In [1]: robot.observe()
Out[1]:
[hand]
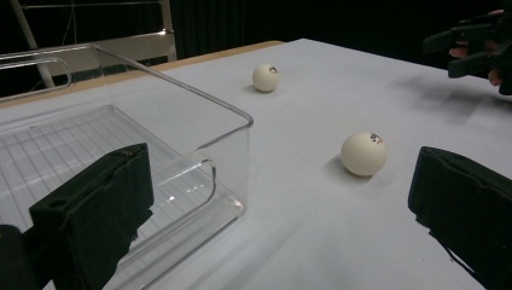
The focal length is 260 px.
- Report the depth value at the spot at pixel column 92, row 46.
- Looking through the camera, the spot at pixel column 92, row 46 is about 0.295 m away.
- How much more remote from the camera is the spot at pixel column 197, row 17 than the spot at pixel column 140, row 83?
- Subtracting the depth of the spot at pixel column 140, row 83 from that of the spot at pixel column 197, row 17 gives 1.858 m.
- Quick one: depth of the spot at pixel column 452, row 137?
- Relative to the camera, the spot at pixel column 452, row 137 sits at a depth of 0.310 m.
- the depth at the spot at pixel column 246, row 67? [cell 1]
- Looking through the camera, the spot at pixel column 246, row 67 is about 0.491 m away.
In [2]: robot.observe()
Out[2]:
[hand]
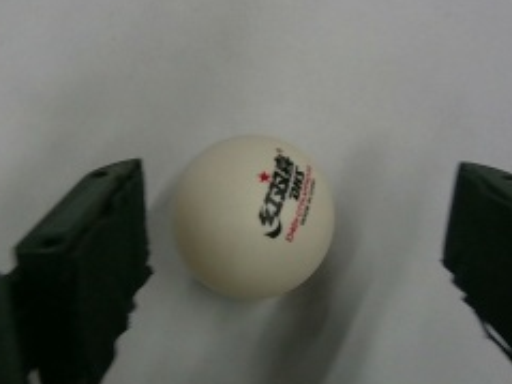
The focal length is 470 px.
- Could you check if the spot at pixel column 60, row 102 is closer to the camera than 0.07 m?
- No.
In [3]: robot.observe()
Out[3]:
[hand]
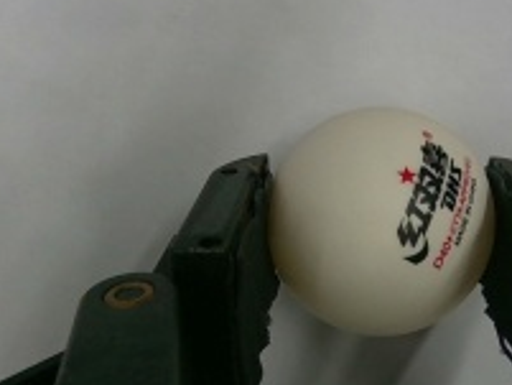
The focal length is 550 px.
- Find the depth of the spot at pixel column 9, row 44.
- The image puts the spot at pixel column 9, row 44 at a depth of 0.133 m.
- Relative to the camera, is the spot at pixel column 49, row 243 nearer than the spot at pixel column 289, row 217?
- No.
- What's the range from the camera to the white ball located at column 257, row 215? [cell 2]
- The camera sees the white ball located at column 257, row 215 at a depth of 0.097 m.
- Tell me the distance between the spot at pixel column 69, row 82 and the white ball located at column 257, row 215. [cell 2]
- The vector from the spot at pixel column 69, row 82 to the white ball located at column 257, row 215 has a length of 0.082 m.
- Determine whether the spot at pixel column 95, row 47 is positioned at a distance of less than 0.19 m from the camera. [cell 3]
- Yes.
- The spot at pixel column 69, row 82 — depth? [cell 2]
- Relative to the camera, the spot at pixel column 69, row 82 sits at a depth of 0.141 m.
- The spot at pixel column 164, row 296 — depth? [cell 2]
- From the lens, the spot at pixel column 164, row 296 is about 0.131 m away.
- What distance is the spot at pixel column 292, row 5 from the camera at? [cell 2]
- Relative to the camera, the spot at pixel column 292, row 5 sits at a depth of 0.150 m.
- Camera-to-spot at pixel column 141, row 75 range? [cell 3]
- The z-distance from the camera to the spot at pixel column 141, row 75 is 0.130 m.
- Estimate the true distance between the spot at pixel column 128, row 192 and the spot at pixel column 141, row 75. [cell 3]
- From the spot at pixel column 128, row 192 to the spot at pixel column 141, row 75 it is 0.027 m.
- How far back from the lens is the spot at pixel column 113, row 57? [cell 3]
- The spot at pixel column 113, row 57 appears at a camera distance of 0.131 m.
